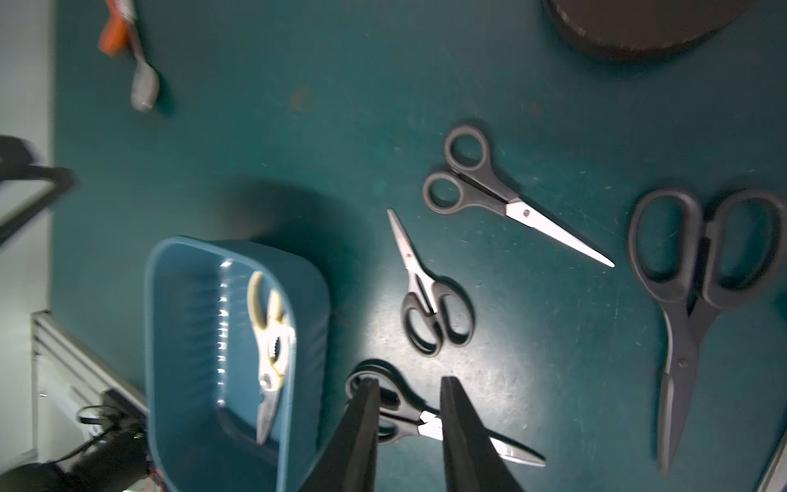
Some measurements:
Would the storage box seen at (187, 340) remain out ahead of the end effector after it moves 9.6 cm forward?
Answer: Yes.
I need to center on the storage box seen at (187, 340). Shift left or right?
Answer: left
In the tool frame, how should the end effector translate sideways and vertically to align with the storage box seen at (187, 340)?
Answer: Left 21.4 cm; down 12.2 cm.
